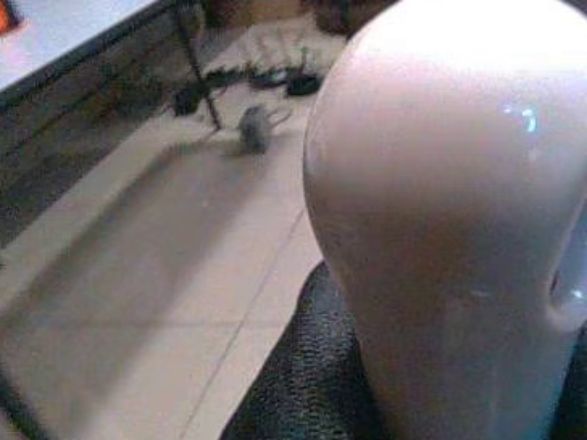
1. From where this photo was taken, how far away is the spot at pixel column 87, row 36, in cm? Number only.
90
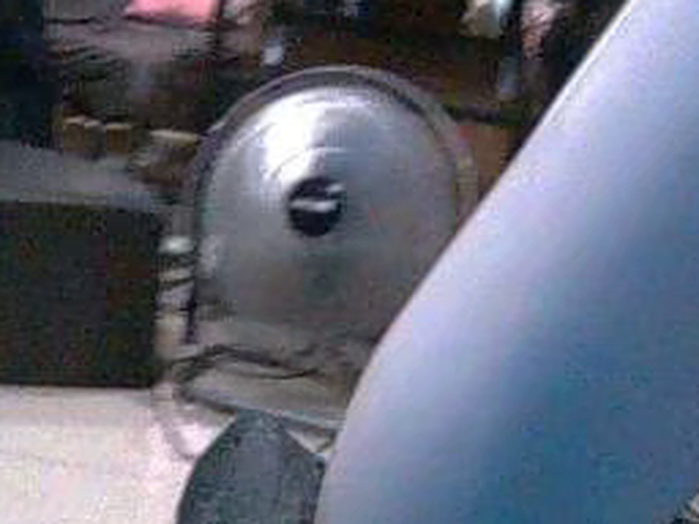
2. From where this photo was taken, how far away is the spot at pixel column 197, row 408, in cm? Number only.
155
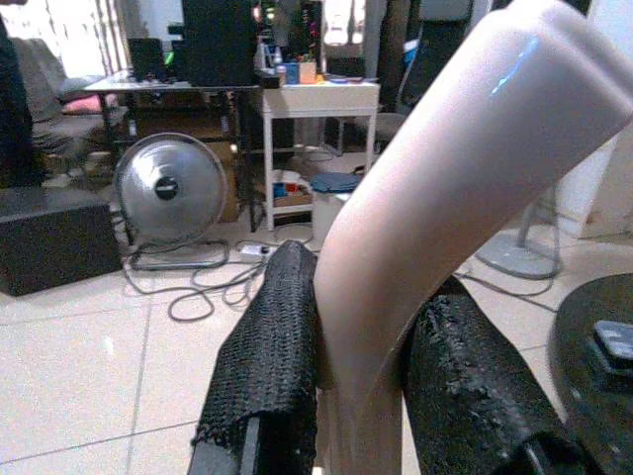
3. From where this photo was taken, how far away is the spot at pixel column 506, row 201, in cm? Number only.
6
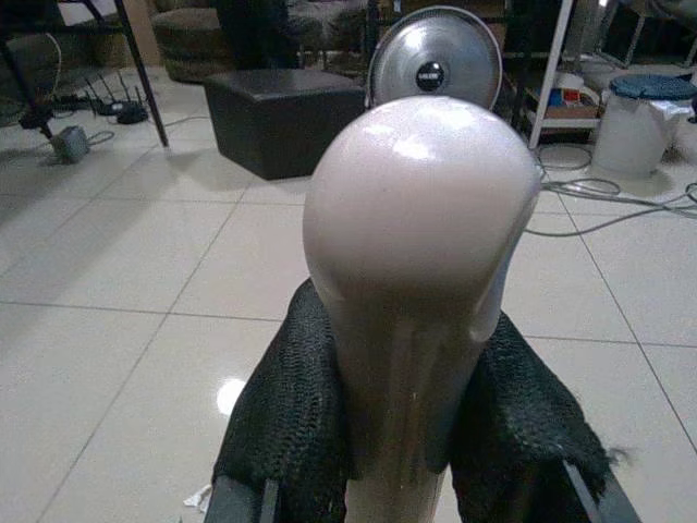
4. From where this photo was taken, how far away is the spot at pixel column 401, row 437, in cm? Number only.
7
